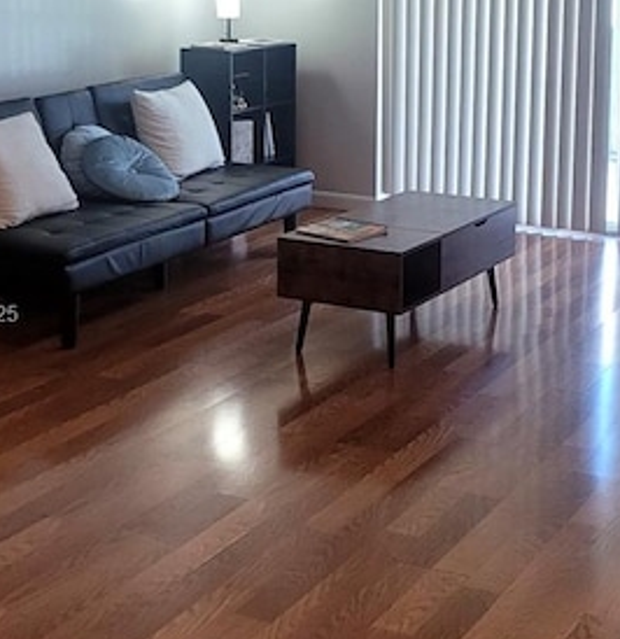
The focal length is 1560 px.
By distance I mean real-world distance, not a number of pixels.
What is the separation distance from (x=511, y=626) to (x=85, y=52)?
179 inches

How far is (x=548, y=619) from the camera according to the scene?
3.51 metres

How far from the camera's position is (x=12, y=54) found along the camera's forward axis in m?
6.89

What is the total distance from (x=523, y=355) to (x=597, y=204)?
83.0 inches

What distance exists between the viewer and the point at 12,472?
4.50 meters

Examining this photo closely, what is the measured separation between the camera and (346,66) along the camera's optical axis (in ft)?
26.7

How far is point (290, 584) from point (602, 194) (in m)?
4.22

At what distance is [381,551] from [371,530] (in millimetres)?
137

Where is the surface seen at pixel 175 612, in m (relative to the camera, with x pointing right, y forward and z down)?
(-0.30, 3.59, 0.66)

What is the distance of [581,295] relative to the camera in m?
6.45

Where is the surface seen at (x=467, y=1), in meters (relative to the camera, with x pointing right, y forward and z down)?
(0.78, 7.69, -1.58)

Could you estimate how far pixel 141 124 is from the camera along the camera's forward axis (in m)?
7.05

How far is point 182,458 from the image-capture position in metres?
4.59

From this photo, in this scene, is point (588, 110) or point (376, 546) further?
point (588, 110)

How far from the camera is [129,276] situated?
6443mm

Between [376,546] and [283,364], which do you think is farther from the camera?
[283,364]

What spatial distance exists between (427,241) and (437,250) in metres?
0.08

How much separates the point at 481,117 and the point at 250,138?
1163 millimetres

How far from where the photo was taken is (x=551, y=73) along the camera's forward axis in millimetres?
7506

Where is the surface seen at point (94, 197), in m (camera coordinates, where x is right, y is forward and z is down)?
(-0.89, 6.58, -0.51)

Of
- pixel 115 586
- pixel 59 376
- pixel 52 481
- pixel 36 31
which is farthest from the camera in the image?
pixel 36 31

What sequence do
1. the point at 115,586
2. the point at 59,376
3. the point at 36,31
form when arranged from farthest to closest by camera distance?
the point at 36,31
the point at 59,376
the point at 115,586

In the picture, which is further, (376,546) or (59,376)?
(59,376)
